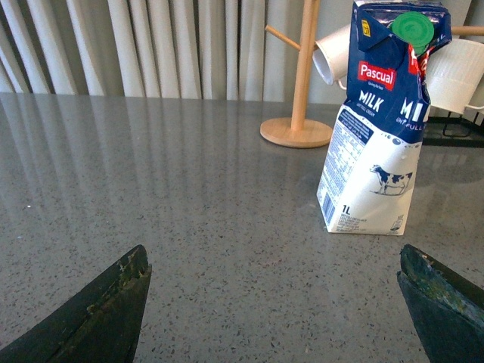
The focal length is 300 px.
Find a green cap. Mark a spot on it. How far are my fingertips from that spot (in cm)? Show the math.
Where the fingertips would meet: pixel (268, 249), depth ≈ 10.2 cm
Green cap: pixel (411, 26), depth ≈ 21.5 cm
Ahead = object depth − fingertip depth = 21.5 − 10.2 = 11.3 cm
Right of the fingertips ≈ 11.3 cm
Down from the fingertips ≈ -13.7 cm
Total distance = √(ahead² + right² + down²) = √(11.3² + 11.3² + (-13.7)²) = 21.0 cm
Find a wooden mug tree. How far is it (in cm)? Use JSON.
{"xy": [296, 131], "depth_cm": 51.1}
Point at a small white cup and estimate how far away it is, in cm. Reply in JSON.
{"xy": [330, 58], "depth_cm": 43.4}
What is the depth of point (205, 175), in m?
0.388
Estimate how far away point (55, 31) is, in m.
0.661
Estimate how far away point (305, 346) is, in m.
0.189
